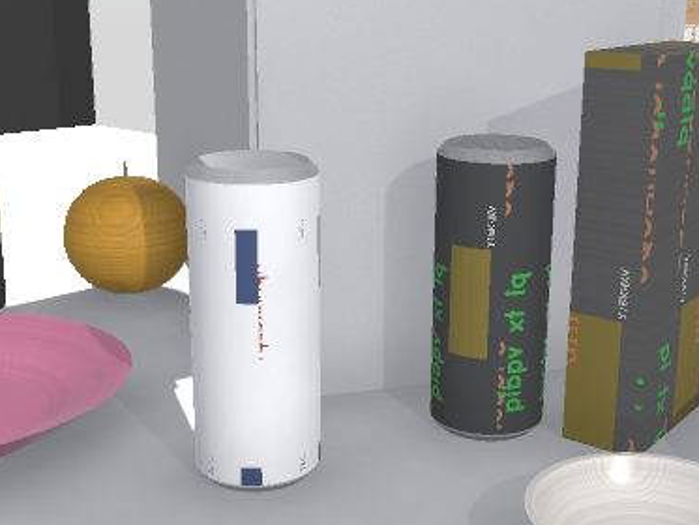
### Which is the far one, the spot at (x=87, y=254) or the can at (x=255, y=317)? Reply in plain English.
The spot at (x=87, y=254) is the farther one.

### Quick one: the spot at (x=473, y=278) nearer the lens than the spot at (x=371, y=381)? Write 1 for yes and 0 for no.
1

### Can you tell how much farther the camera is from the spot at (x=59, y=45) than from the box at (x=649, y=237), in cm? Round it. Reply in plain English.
By about 37 cm.

